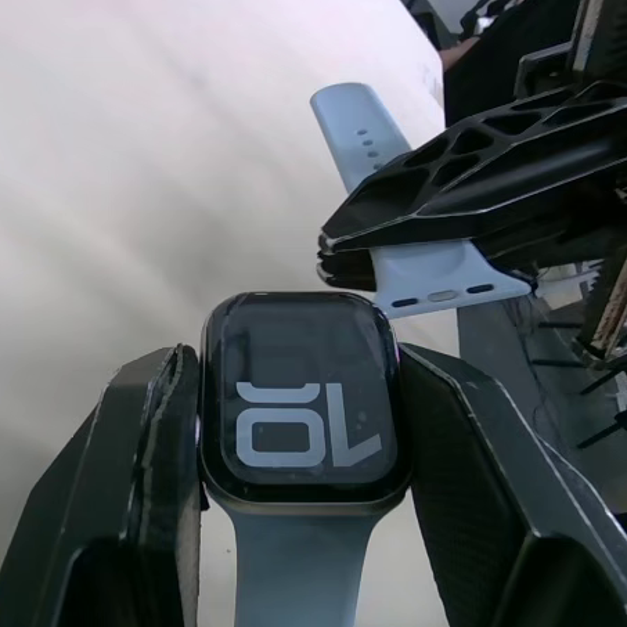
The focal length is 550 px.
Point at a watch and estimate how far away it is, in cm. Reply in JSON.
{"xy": [303, 443], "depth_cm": 8.4}
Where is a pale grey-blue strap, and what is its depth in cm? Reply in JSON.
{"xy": [301, 562], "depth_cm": 8.6}
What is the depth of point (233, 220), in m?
0.234
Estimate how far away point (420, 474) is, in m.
0.084
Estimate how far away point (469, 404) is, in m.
0.070
